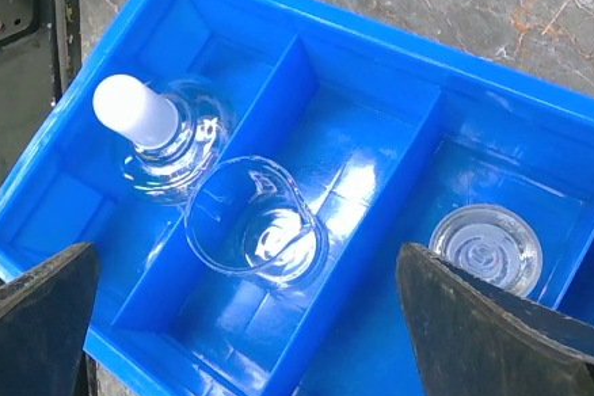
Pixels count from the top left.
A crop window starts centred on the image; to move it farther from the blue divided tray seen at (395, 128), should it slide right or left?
Left
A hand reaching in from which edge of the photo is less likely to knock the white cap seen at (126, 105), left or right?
Right
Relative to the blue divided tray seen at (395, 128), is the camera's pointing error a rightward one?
No
